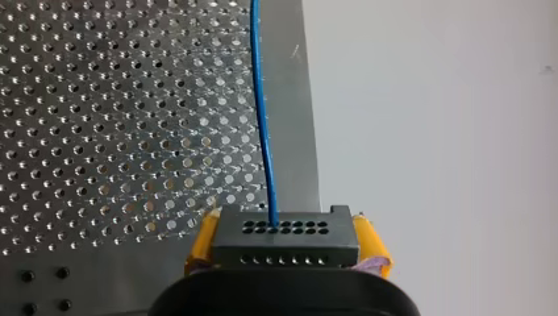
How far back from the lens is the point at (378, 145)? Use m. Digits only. 0.42
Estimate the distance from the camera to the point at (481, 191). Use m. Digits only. 0.44
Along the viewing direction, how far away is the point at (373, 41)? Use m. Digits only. 0.43
